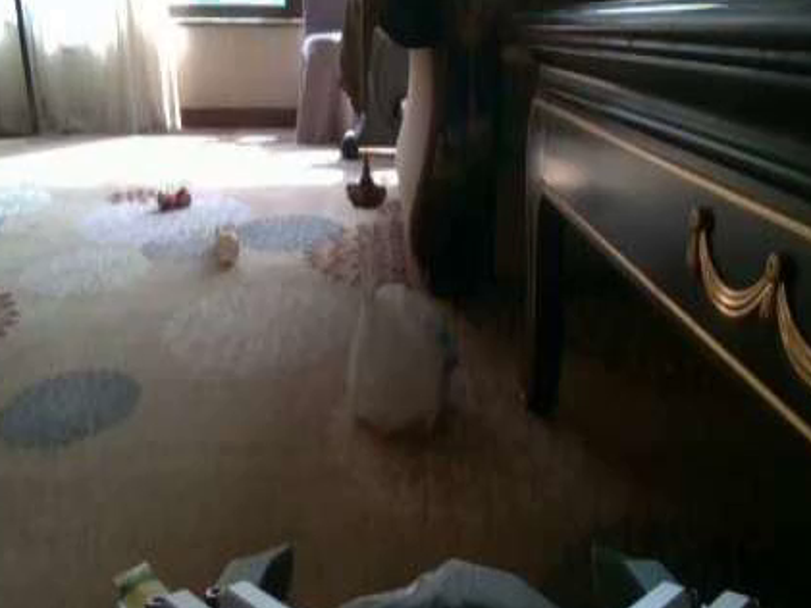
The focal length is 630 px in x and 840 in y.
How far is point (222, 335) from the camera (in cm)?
138.2
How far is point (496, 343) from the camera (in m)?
1.363
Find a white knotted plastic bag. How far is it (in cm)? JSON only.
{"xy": [401, 358], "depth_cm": 104.0}
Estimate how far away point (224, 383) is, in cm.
119.5
